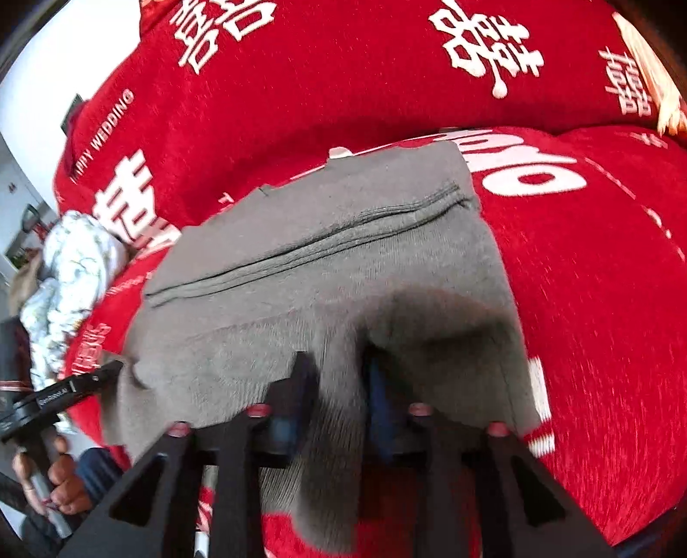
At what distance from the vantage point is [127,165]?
47.2 cm

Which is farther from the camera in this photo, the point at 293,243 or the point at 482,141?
the point at 482,141

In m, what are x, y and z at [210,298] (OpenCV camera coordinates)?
(-0.128, 0.018, 0.233)

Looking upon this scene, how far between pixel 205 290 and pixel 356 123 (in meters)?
0.32

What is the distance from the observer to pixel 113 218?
54.7 centimetres

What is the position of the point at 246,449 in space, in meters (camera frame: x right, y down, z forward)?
(-0.027, 0.046, 0.059)

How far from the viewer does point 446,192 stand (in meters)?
0.17

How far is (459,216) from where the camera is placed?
0.17 meters

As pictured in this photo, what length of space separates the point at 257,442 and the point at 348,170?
1.014ft

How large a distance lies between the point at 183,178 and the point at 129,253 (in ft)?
1.23

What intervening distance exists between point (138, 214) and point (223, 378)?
640 mm

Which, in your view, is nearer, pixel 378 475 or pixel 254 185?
pixel 378 475

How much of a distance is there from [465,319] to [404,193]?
11.9 centimetres

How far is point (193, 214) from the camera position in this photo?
0.52m

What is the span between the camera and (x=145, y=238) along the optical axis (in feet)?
1.92

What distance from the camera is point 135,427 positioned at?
0.483 ft

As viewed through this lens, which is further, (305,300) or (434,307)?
(305,300)

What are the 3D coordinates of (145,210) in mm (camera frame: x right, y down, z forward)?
(-493, -180, 520)

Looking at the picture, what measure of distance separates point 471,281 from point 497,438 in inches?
3.57

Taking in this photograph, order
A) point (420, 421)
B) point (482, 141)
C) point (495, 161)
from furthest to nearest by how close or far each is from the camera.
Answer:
1. point (482, 141)
2. point (495, 161)
3. point (420, 421)

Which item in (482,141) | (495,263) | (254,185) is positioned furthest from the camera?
(254,185)

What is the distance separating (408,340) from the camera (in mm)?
120

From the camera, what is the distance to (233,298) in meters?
0.22
